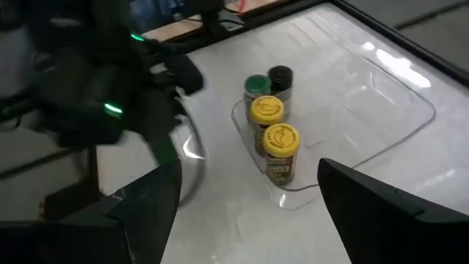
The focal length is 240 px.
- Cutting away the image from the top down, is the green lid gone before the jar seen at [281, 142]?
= yes
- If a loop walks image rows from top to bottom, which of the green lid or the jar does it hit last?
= the jar
